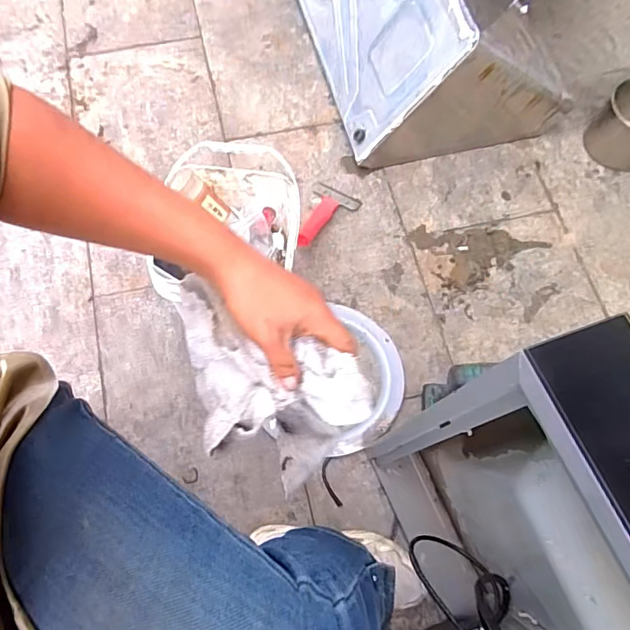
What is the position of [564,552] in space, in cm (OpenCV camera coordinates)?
(20.8, 20.2, 41.4)

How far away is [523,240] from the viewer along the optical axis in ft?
3.277

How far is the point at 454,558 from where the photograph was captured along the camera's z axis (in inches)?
28.84

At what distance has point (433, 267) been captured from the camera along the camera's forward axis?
94.2cm

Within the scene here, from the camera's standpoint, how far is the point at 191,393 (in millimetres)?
783

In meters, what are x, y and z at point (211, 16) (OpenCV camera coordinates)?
(-0.243, -0.677, 1.120)

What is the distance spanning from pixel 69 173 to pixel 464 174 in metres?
0.888

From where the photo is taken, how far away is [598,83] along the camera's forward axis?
1233mm

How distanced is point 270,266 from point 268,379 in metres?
0.089

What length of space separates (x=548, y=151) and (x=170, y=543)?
43.53 inches

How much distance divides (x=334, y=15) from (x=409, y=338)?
2.321 feet

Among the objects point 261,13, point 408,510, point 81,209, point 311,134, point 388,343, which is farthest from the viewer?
point 261,13

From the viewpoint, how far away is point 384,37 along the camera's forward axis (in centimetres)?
96.3

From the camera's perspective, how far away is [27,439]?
321 mm

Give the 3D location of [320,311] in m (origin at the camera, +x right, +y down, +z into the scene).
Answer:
(0.003, -0.001, 0.363)

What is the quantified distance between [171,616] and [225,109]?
3.191 feet

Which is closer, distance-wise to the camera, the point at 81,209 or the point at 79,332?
the point at 81,209

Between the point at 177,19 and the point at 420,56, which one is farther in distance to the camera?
the point at 177,19

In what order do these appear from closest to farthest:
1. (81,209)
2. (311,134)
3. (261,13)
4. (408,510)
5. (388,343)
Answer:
(81,209) → (408,510) → (388,343) → (311,134) → (261,13)

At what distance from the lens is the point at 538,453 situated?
1.419ft

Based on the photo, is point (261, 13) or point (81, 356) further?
point (261, 13)

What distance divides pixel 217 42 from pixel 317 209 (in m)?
0.492

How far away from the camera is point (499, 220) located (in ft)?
3.304
